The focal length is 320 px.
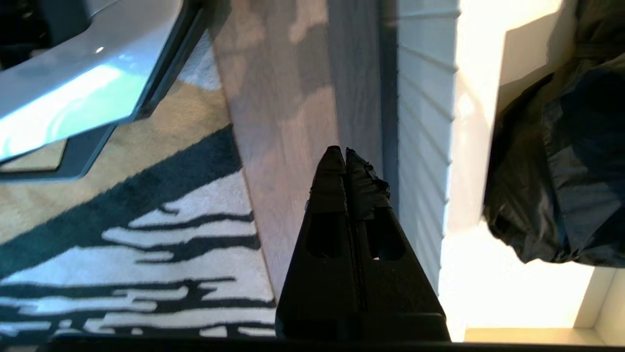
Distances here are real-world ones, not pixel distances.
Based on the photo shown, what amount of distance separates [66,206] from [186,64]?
0.427 metres

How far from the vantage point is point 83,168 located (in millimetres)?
383

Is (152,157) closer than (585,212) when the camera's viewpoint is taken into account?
No

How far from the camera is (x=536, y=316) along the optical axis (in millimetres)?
351

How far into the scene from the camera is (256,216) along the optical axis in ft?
2.166

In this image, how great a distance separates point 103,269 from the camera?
2.441 feet

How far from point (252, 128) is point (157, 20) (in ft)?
0.996

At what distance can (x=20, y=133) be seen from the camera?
1.141 ft

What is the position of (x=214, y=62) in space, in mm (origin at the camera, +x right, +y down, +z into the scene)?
(-168, -198, 529)

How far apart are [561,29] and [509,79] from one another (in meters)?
0.043

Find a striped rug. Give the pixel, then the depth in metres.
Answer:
(146, 254), 0.715 metres

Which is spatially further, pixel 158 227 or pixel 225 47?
pixel 158 227

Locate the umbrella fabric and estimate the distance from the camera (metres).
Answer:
(552, 161), 0.191 metres

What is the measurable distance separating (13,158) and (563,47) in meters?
0.573

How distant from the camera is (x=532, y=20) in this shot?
0.214 meters

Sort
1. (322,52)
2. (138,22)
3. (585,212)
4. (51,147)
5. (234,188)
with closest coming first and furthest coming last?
(585,212)
(138,22)
(51,147)
(322,52)
(234,188)

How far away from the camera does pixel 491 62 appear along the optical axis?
122mm

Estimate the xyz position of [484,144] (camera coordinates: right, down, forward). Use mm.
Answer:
(78, -16, 143)

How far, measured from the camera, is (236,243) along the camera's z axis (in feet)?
2.269
